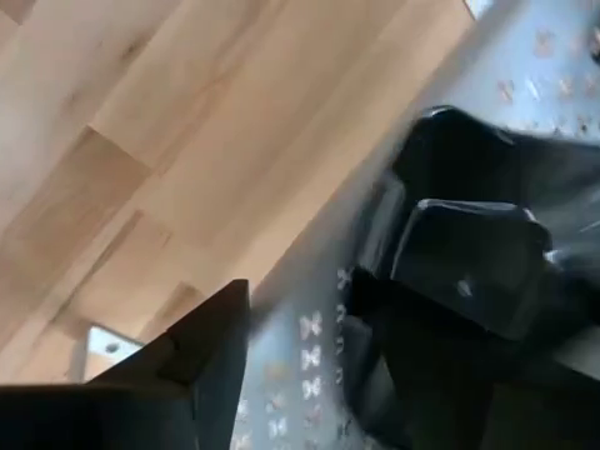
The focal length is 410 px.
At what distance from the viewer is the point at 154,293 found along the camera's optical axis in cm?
23.4

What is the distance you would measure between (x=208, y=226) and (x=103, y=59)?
0.100 m

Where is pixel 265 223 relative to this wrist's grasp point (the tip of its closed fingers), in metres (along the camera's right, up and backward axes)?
(-0.026, 0.020, -0.137)

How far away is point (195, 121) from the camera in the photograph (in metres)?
0.208

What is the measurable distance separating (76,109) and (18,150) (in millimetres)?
33

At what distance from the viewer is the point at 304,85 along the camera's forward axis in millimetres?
225

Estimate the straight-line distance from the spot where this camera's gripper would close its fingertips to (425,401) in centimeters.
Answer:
3.9

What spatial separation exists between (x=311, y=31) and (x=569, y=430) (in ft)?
0.696

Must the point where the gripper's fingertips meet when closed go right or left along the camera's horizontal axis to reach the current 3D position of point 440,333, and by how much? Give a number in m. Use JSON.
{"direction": "right", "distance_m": 0.020}

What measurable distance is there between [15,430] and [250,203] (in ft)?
0.676

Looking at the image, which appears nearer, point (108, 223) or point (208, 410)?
point (208, 410)

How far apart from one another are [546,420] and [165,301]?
0.221 metres

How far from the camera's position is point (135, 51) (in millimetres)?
186

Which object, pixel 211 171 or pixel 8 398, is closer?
pixel 8 398

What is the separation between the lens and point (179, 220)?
22.4 centimetres

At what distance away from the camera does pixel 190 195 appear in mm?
222

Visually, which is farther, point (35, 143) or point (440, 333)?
point (35, 143)

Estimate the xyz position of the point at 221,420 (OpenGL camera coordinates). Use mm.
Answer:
(-15, -37, -74)

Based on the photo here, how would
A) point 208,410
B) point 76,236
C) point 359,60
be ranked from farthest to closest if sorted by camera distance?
1. point 359,60
2. point 76,236
3. point 208,410

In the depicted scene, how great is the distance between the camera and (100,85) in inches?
7.29

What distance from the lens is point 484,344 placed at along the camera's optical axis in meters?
0.070

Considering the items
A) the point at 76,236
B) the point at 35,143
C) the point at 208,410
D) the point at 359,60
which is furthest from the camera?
the point at 359,60

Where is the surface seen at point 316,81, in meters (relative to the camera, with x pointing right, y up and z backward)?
(0.009, 0.080, -0.227)

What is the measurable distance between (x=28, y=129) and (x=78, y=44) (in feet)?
0.149

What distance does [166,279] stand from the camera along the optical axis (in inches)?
9.22

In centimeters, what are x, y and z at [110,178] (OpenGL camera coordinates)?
(-9.7, 2.4, -20.1)

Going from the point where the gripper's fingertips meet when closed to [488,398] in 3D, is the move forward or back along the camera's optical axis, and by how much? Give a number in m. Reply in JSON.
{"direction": "back", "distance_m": 0.049}
